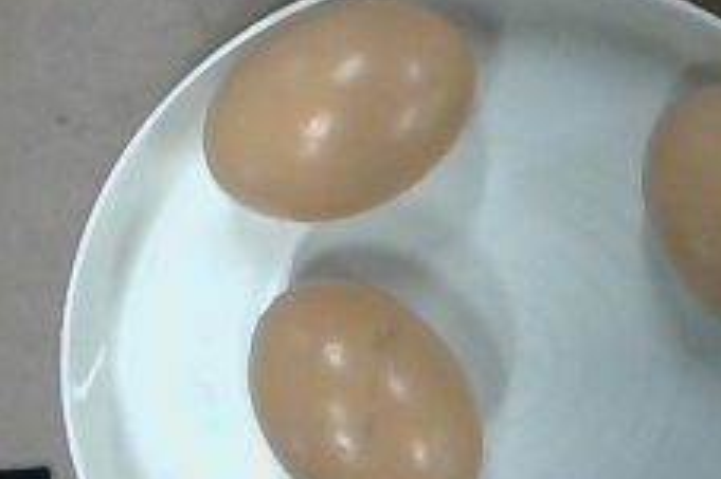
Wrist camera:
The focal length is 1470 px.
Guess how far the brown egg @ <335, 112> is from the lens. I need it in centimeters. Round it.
Approx. 29 cm

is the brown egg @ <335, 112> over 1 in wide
Yep

